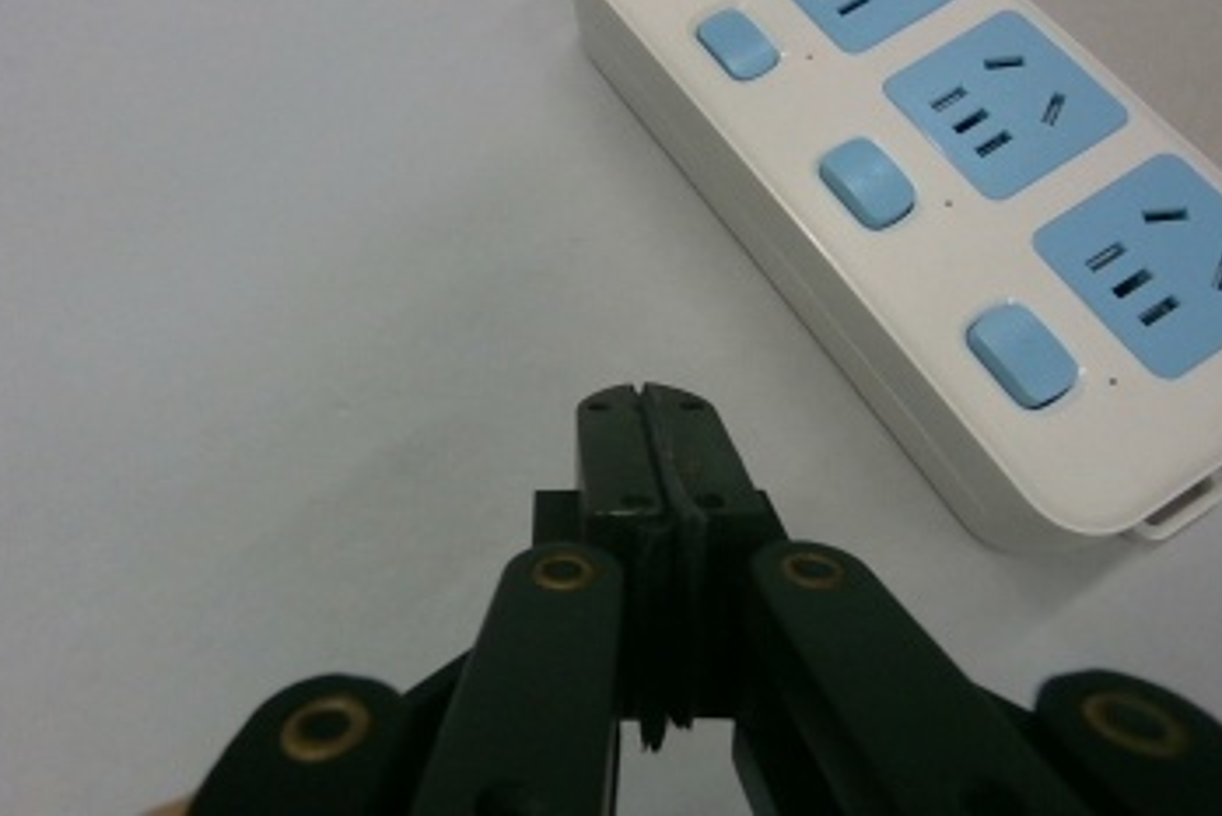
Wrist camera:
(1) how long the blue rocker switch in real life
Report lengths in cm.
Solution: Looks like 1.8 cm.
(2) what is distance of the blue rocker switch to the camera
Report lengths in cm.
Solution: It's about 14.3 cm away.
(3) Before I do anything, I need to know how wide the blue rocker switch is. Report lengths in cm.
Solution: Approximately 1.2 cm.
